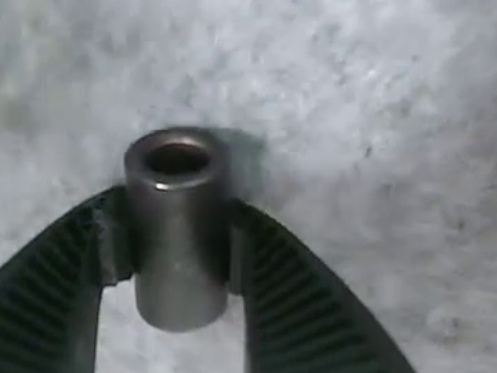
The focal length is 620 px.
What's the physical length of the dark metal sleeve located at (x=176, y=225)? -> Somewhere around 0.040 meters.
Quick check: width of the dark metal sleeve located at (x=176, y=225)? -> Somewhere near 0.018 meters.
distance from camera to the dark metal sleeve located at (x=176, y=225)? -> Looks like 0.107 meters.
